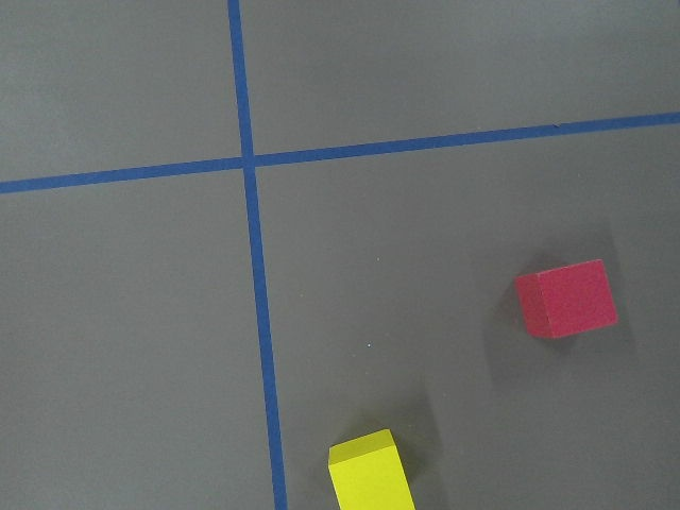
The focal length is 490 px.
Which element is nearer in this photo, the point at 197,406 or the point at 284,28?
the point at 197,406

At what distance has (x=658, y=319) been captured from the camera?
41.3 centimetres

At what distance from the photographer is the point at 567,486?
0.40m

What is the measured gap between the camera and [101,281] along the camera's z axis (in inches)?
16.19

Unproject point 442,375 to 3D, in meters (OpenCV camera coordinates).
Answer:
(0.084, 0.098, 0.407)

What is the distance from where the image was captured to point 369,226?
0.42 meters

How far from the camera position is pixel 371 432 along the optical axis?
402mm

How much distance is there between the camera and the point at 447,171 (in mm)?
424

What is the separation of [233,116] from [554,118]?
0.28 m

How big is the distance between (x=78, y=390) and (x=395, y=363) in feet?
0.86

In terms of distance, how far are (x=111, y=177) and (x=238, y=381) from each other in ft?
0.67

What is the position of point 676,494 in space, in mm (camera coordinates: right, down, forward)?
(274, 194, 399)

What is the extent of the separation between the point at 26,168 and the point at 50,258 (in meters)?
0.08

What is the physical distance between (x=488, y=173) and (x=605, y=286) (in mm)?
130

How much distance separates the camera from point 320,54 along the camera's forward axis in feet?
1.42

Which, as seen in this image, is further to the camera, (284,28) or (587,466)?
(284,28)

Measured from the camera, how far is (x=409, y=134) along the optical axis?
0.43m

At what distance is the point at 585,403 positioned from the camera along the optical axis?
405 millimetres

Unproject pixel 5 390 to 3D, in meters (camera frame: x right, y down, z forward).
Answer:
(-0.274, 0.109, 0.402)

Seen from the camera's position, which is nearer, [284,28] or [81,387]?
[81,387]
